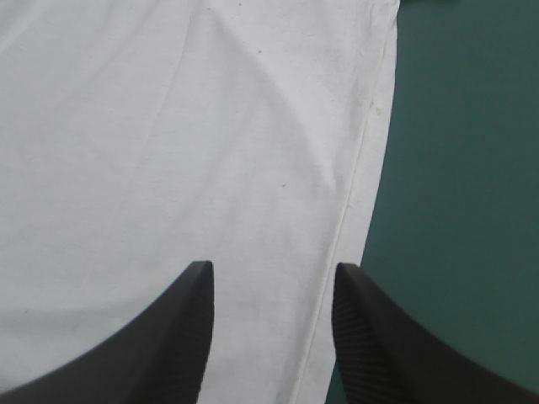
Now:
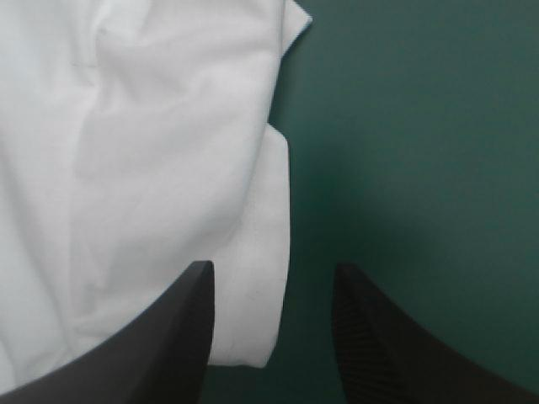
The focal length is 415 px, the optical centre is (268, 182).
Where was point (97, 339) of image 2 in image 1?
[298, 316]
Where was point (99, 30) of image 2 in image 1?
[352, 134]
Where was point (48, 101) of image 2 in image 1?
[309, 162]
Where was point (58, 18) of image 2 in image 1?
[328, 120]
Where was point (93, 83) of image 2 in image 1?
[340, 161]
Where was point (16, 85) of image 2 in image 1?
[291, 148]
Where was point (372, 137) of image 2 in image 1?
[510, 243]
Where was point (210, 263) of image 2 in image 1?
on the gripper
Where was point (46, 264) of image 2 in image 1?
[277, 257]
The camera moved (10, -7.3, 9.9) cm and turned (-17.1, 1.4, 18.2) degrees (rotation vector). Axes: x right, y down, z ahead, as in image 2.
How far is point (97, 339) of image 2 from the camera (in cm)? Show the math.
Match in image 1: (298, 316)
Lens distortion: small
Corrected for the turn = (298, 316) rotated by (17.1, -1.4, -18.2) degrees = (306, 176)
Disparity in x = 306 - 97 = 209 px
Pixels from centre = 306 - 268 = 38 px
Depth = (focal length · move right - pixels from centre · move ahead) / disparity = (415 · 10 - 38 · 9.9) / 209 = (4150 - 376.2) / 209 = 3773.8 / 209 = 18.1 cm
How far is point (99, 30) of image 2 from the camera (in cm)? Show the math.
Match in image 1: (352, 134)
Lens distortion: small
Corrected for the turn = (352, 134) rotated by (17.1, -1.4, -18.2) degrees = (307, -23)
Disparity in x = 307 - 99 = 208 px
Pixels from centre = 307 - 268 = 39 px
Depth = (focal length · move right - pixels from centre · move ahead) / disparity = (415 · 10 - 39 · 9.9) / 208 = (4150 - 386.1) / 208 = 3763.9 / 208 = 18.1 cm
